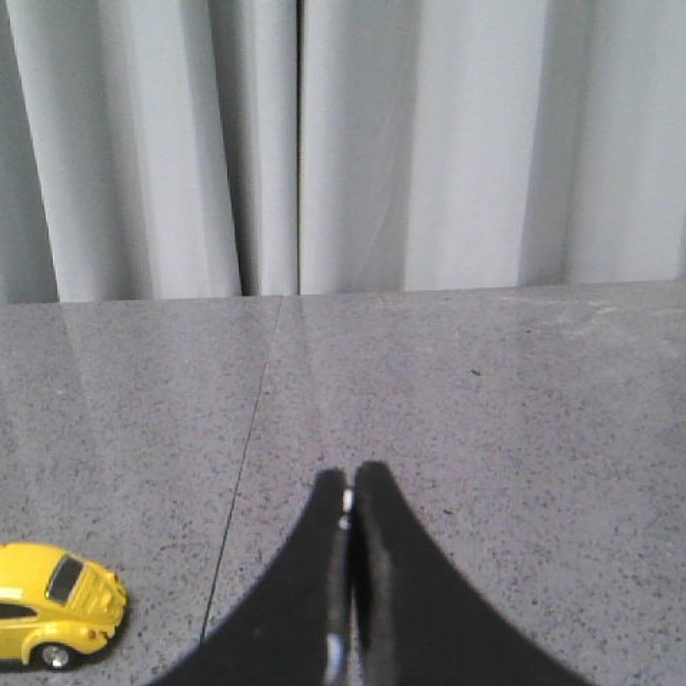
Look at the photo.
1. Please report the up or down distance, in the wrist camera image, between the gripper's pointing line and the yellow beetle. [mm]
146mm down
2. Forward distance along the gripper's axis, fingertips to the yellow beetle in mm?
Roughly 145mm
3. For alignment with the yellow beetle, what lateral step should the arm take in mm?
143mm left
